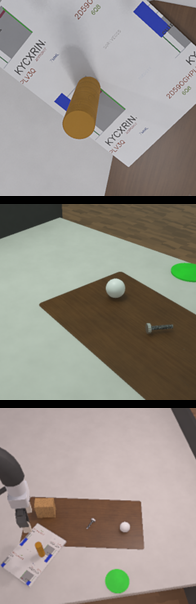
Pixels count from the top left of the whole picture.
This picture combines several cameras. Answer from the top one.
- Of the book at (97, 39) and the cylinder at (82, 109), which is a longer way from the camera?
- The book
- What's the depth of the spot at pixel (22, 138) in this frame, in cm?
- 32.7 centimeters
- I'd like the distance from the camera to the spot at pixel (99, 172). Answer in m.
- 0.337 meters
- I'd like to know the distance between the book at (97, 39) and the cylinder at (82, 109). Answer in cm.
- 8.9 centimeters
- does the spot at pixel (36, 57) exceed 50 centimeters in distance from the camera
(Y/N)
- N
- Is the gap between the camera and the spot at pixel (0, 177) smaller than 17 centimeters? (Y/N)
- N
